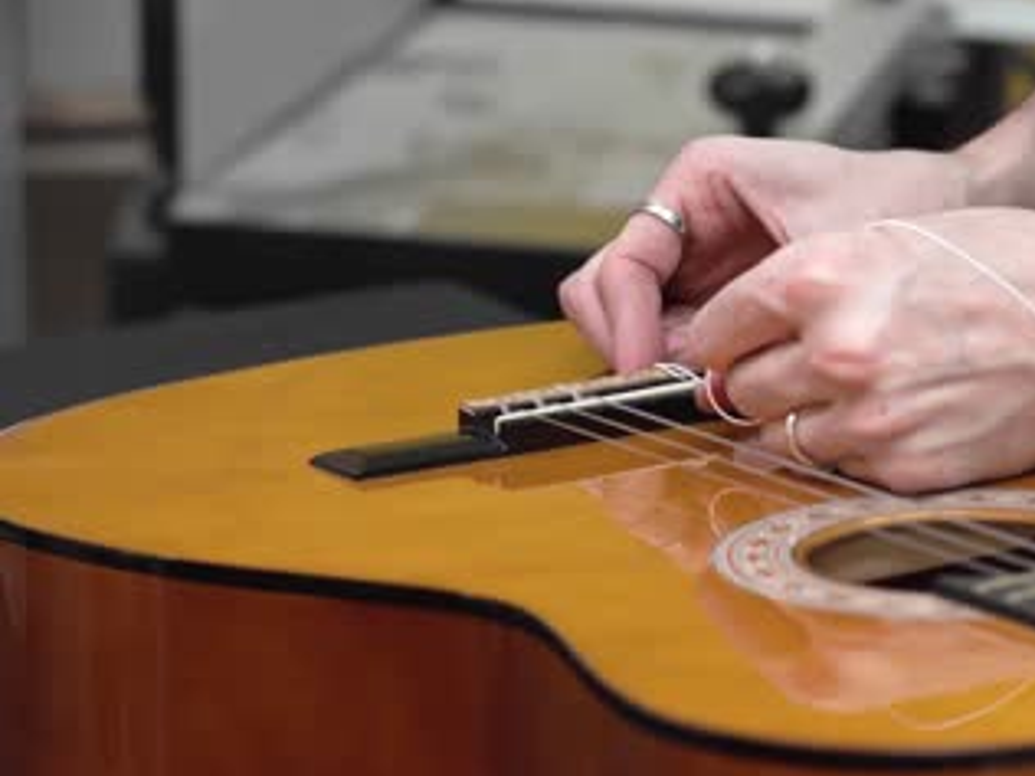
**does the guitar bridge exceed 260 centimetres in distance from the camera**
Nope.

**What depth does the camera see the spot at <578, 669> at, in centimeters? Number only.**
105.2

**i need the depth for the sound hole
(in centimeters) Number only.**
115.5

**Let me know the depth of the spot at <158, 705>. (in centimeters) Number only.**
113.7

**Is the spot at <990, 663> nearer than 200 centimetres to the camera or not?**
Yep.

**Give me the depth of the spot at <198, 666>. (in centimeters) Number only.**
112.8

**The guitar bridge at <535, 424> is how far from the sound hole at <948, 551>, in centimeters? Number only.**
16.2

